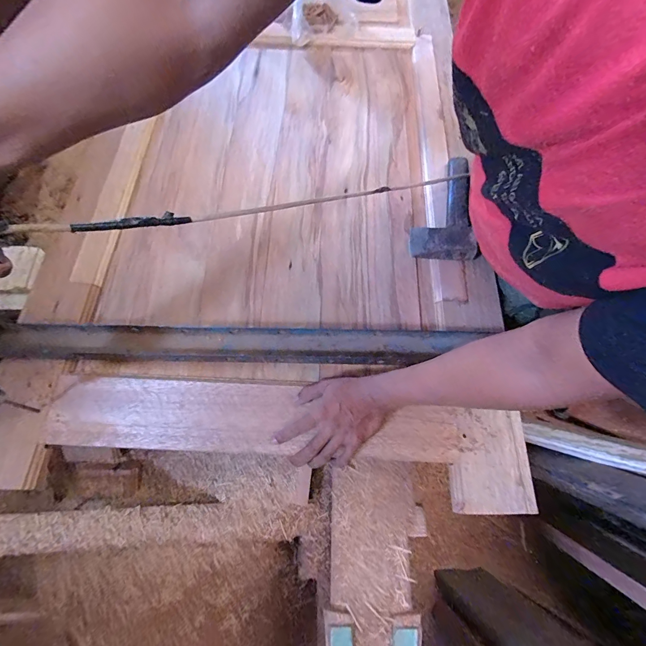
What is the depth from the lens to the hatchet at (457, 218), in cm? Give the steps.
Opposite edges: (453, 157), (453, 260)
True span across the line of sight: about 19.9 cm
Apparent span = 260 - 157 = 103 px
Focal length: about 340 px
Distance = focal length * true span / apparent span = 340 * 19.9 / 103 = 65.7 cm
